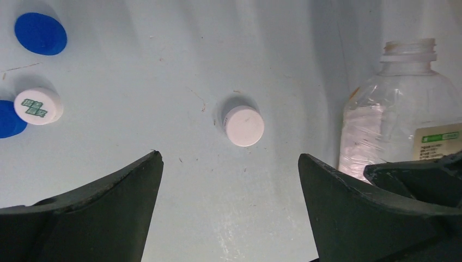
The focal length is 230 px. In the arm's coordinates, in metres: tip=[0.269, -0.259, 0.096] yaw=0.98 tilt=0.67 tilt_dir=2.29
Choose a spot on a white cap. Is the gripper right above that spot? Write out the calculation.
White cap: at (243, 123)
Spot straight below the gripper: (211, 128)
Offset right in the picture: about 0.030 m
Offset up in the picture: about 0.006 m
Picture right, in the arm's axes = (cos(yaw), sin(yaw)) = (cos(0.98), sin(0.98)) = (0.557, 0.830)
Picture up, in the arm's axes = (-sin(yaw), cos(yaw)) = (-0.830, 0.557)
Move = offset right * picture right + offset up * picture up = 0.030 * (0.557, 0.830) + 0.006 * (-0.830, 0.557) = (0.012, 0.028) m
New position = tip + move = (0.269, -0.259) + (0.012, 0.028) = (0.281, -0.231) m
Length of the move = sqrt(0.012^2 + 0.028^2) = 0.030 m
Lined up (within 0.02 m)? 0.030 >= 0.02, so no
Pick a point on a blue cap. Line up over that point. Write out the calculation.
Blue cap: at (39, 31)
Spot straight below the gripper: (211, 128)
Offset right in the picture: about -0.131 m
Offset up in the picture: about 0.084 m
Picture right, in the arm's axes = (cos(yaw), sin(yaw)) = (cos(0.98), sin(0.98)) = (0.557, 0.830)
Picture up, in the arm's axes = (-sin(yaw), cos(yaw)) = (-0.830, 0.557)
Move = offset right * picture right + offset up * picture up = -0.131 * (0.557, 0.830) + 0.084 * (-0.830, 0.557) = (-0.143, -0.062) m
New position = tip + move = (0.269, -0.259) + (-0.143, -0.062) = (0.126, -0.321) m
Length of the move = sqrt((-0.143)^2 + (-0.062)^2) = 0.156 m
Lined up already (within 0.02 m)? 0.156 >= 0.02, so no
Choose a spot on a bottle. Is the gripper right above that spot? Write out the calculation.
Bottle: at (419, 136)
Spot straight below the gripper: (211, 128)
Offset right in the picture: about 0.155 m
Offset up in the picture: about 0.005 m, after correcting for the viewing angle (in raw pixels, the point is below the landing spot)
Picture right, in the arm's axes = (cos(yaw), sin(yaw)) = (cos(0.98), sin(0.98)) = (0.557, 0.830)
Picture up, in the arm's axes = (-sin(yaw), cos(yaw)) = (-0.830, 0.557)
Move = offset right * picture right + offset up * picture up = 0.155 * (0.557, 0.830) + 0.005 * (-0.830, 0.557) = (0.082, 0.131) m
New position = tip + move = (0.269, -0.259) + (0.082, 0.131) = (0.351, -0.128) m
Length of the move = sqrt(0.082^2 + 0.131^2) = 0.155 m
Lined up (within 0.02 m)? 0.155 >= 0.02, so no
